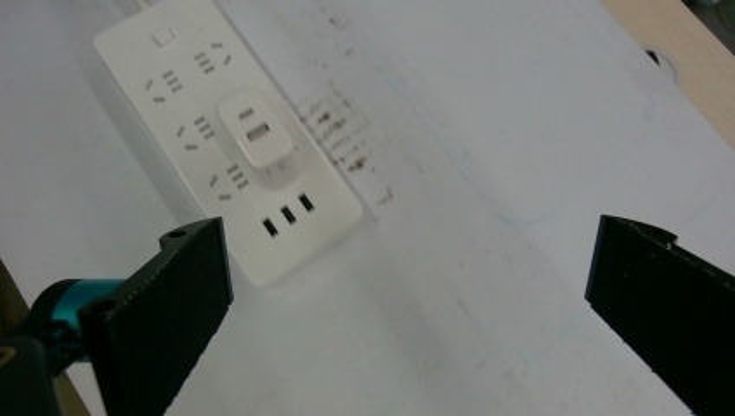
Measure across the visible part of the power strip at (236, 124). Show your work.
Real size ≈ 8.5 cm
Opposite edges: (175, 166), (281, 95)
Size in pixels = √((281 - 175)² + (166 - 95)²) = 128 px
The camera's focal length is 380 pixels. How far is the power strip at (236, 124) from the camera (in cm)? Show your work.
Distance from the camera = focal length · real size / size in pixels = 380 · 8.5 / 128 = 25.2 cm
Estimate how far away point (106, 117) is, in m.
0.279
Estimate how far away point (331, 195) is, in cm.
24.9
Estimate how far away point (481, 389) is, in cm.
25.7
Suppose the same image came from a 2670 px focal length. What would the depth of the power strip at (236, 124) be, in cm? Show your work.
Distance from the camera = focal length · real size / size in pixels = 2670 · 8.5 / 128 = 177.3 cm
